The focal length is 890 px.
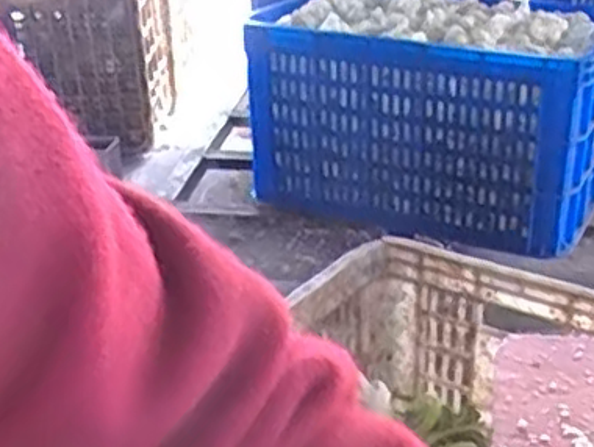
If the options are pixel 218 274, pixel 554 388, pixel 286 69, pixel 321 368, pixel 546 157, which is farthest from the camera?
pixel 286 69

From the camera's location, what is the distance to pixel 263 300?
0.304 m

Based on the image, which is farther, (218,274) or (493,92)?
(493,92)

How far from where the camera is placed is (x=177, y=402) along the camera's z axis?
268 millimetres

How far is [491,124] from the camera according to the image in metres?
1.149

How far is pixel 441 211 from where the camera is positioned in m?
1.222

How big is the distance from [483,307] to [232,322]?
0.614 m

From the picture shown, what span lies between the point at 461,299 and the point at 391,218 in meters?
0.400

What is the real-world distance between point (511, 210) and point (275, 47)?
1.308 ft

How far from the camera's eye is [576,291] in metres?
0.795

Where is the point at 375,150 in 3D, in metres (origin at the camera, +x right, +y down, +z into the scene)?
(0.111, -0.102, 1.245)

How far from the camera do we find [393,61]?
1.188 metres

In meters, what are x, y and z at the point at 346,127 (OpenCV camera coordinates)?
(0.070, -0.135, 1.252)

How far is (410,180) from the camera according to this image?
1.234m

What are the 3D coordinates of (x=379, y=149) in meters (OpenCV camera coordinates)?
(0.115, -0.104, 1.241)

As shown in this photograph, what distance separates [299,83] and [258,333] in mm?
981

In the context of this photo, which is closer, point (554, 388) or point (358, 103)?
point (554, 388)

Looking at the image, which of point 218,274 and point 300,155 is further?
point 300,155

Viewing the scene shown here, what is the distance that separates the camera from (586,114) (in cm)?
111.2

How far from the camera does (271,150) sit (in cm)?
133.3

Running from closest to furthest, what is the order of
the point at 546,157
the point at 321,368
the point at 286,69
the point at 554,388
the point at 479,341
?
the point at 321,368 < the point at 554,388 < the point at 479,341 < the point at 546,157 < the point at 286,69

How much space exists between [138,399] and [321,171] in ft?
3.466

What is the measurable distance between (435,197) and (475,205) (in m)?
0.060
